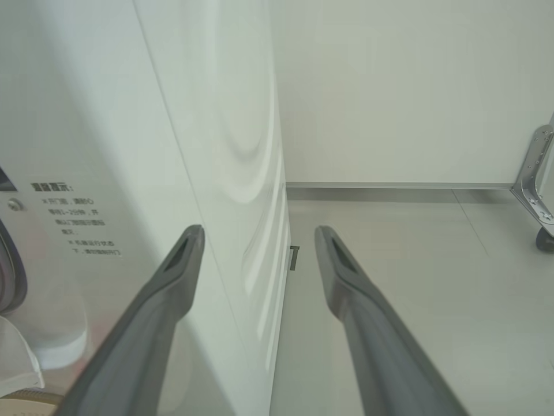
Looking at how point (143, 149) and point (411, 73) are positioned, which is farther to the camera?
point (411, 73)

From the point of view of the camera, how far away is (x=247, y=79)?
0.335 metres

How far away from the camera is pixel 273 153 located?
1.650ft

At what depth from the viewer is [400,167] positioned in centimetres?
79.6

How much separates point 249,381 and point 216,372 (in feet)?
0.401

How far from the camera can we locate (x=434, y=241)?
742 mm

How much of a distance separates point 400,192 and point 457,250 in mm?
271

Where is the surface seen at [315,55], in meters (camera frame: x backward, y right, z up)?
(-0.660, 0.082, 0.340)

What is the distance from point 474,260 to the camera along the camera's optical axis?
26.82 inches

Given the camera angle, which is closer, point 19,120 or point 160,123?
point 19,120

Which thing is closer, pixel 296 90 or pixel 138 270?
pixel 138 270

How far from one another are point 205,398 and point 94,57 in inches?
11.34

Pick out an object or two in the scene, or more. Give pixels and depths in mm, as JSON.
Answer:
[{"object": "white wall panel", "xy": [399, 86], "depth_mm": 682}]

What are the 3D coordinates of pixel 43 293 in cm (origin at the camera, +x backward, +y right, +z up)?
(-22.0, -21.0, -7.6)

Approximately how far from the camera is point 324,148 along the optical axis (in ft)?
2.571

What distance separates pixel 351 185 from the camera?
33.23 inches

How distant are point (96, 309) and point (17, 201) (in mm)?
86

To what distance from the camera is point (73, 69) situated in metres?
0.095
